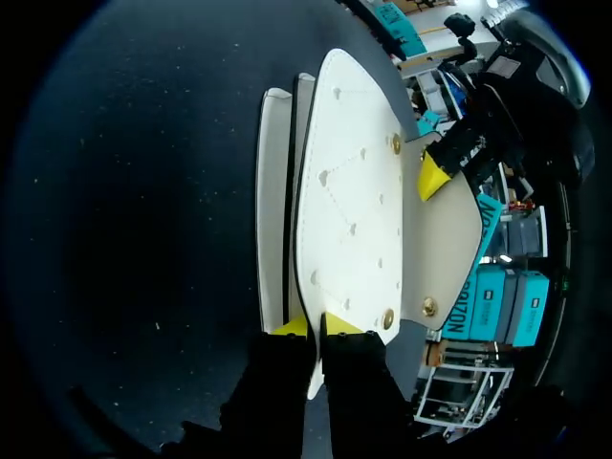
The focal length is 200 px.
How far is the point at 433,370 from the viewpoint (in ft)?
6.326

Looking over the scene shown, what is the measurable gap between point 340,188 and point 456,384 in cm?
302.1

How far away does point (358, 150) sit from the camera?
0.124m

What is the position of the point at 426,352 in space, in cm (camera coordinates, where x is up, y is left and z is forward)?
(-58.0, -55.4, 80.0)

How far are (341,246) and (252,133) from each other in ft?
0.286

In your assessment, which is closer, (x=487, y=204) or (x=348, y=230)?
(x=348, y=230)

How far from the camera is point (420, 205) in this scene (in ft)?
0.580

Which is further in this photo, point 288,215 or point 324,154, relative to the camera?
point 288,215

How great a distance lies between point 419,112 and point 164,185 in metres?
2.894

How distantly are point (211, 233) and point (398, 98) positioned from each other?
0.487m

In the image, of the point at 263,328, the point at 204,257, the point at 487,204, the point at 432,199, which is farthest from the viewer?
the point at 487,204

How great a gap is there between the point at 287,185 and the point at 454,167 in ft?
0.435

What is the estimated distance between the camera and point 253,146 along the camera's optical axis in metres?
0.108

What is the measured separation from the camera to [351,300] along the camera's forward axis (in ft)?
0.424

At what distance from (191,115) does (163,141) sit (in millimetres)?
22

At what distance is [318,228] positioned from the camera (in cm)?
10.2

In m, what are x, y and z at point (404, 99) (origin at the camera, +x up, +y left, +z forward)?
(0.378, -0.242, 0.423)

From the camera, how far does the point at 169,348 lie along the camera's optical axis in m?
0.067

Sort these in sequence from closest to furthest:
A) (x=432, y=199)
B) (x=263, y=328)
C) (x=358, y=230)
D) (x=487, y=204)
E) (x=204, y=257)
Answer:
(x=204, y=257)
(x=263, y=328)
(x=358, y=230)
(x=432, y=199)
(x=487, y=204)

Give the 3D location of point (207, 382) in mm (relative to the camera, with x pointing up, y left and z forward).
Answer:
(-78, 59, 77)

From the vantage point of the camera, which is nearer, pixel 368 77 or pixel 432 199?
pixel 368 77

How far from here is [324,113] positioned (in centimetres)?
9.6

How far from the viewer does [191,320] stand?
0.078 metres
